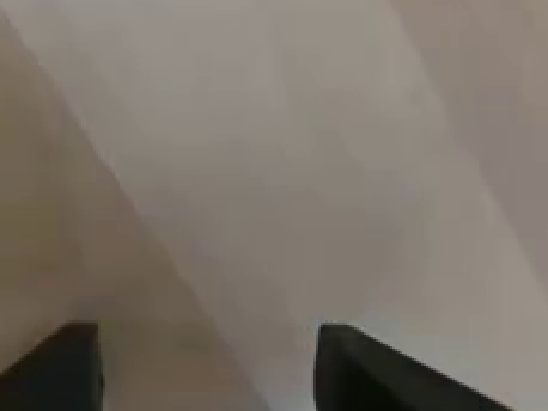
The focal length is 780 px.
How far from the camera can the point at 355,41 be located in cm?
10.3

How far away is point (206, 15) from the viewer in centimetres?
9.5

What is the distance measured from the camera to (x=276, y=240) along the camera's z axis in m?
0.103

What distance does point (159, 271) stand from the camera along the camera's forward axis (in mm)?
97

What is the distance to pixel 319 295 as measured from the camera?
0.348 feet

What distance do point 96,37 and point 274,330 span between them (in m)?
0.044

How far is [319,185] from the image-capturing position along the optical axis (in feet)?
0.340

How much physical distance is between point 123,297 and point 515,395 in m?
0.061

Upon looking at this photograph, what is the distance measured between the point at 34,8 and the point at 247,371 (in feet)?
0.176

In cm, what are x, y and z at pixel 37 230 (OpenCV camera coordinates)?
(-2.9, 0.3, 9.1)

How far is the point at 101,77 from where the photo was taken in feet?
0.298

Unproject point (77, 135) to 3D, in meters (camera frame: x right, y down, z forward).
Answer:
(-0.024, -0.008, 0.091)

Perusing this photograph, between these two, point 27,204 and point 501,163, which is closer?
point 27,204

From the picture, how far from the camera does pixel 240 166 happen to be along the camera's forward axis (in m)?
0.099

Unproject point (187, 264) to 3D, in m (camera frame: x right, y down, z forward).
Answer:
(-0.011, 0.007, 0.099)

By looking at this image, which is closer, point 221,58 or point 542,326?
point 221,58

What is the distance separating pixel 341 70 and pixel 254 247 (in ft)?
0.083

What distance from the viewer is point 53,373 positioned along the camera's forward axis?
3.23 inches

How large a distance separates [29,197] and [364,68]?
0.151 feet

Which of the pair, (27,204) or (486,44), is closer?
(27,204)
